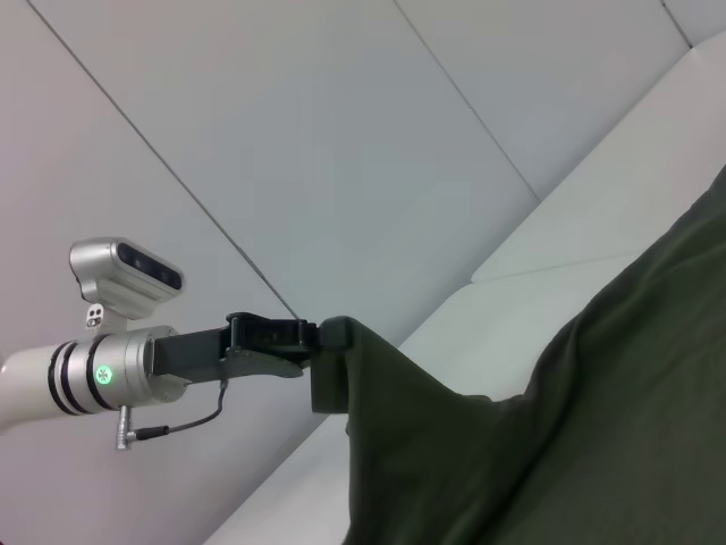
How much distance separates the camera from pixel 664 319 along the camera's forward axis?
0.47 metres

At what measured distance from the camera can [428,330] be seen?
33.86 inches

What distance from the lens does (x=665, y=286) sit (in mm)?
498

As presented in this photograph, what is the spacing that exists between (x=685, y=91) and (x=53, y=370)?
86.1 centimetres

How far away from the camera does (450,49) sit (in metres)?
0.94

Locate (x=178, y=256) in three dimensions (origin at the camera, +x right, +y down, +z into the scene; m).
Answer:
(-0.221, -0.024, 0.800)

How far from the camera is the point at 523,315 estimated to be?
0.68m

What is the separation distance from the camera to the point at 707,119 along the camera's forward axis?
0.79m

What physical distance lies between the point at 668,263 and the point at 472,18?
0.56 meters

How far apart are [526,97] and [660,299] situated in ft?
1.87

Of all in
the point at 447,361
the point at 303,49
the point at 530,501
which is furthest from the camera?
the point at 303,49

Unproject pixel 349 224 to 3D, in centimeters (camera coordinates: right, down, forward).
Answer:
(-2.5, -6.8, 88.4)

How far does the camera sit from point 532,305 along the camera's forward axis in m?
0.69

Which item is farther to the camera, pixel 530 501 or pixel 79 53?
pixel 79 53

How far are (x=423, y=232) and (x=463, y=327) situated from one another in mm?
189

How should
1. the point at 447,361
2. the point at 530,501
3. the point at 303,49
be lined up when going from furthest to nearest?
the point at 303,49 > the point at 447,361 > the point at 530,501

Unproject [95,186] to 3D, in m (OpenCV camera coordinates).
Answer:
(-0.303, -0.100, 0.767)

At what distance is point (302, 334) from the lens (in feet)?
1.58

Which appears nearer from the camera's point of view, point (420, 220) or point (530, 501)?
point (530, 501)

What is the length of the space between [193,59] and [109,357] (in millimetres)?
438

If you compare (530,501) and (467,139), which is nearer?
(530,501)

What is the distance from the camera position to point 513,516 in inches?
16.22

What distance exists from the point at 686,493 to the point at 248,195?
0.62 meters
